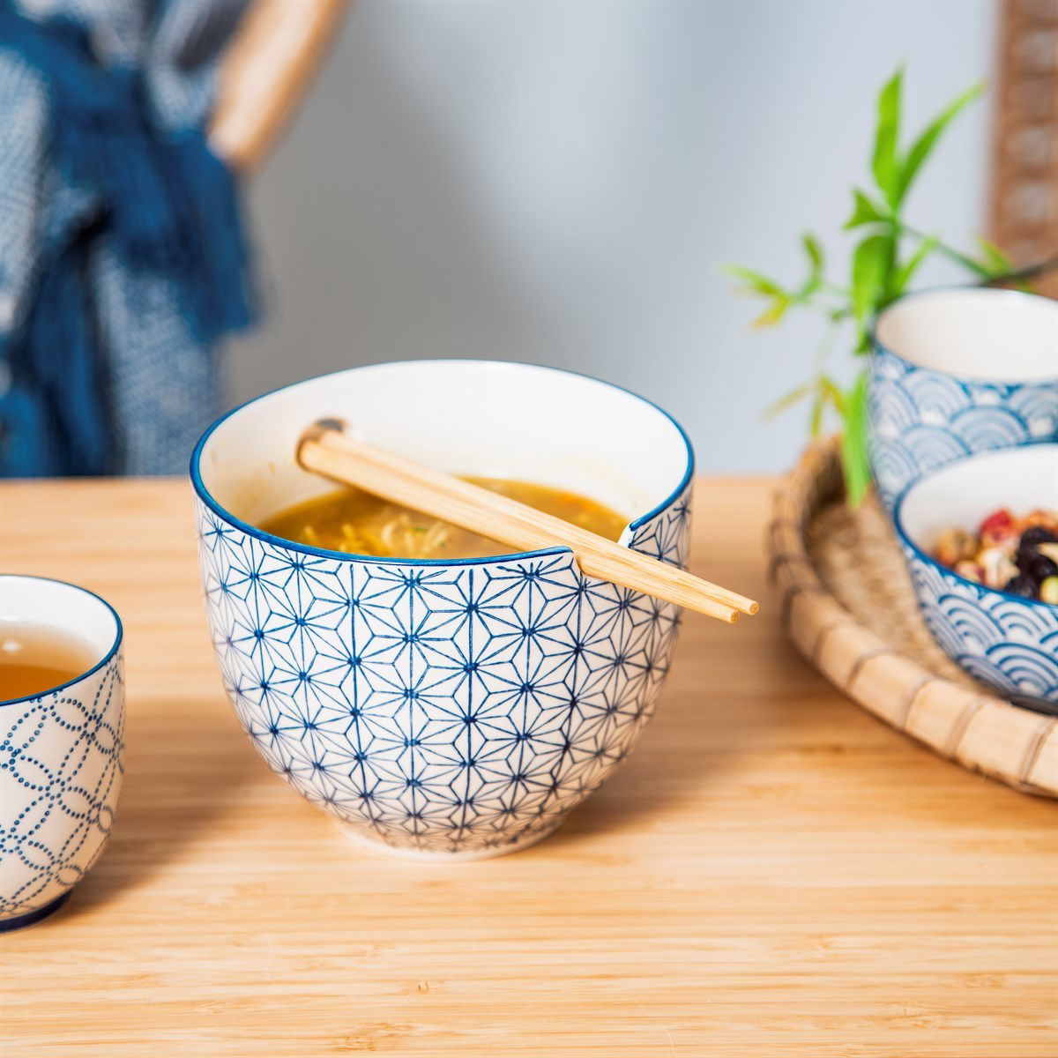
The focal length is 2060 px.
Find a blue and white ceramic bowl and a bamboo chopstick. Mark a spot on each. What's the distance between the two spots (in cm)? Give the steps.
Blue and white ceramic bowl: pixel (441, 636), depth ≈ 56.2 cm
Bamboo chopstick: pixel (507, 518), depth ≈ 61.1 cm
Difference across the image ≈ 3.7 cm
Depth difference = 61.1 − 56.2 = 4.9 cm
Distance = √(difference across the image² + depth difference²) = √(3.7² + 4.9²) = 6.1 cm
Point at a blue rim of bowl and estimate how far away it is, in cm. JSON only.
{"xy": [397, 560], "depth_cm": 55.3}
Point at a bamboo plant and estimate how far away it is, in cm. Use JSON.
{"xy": [868, 273], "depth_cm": 85.4}
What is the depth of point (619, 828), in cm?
65.5
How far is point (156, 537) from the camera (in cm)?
83.7
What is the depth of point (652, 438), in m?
0.651
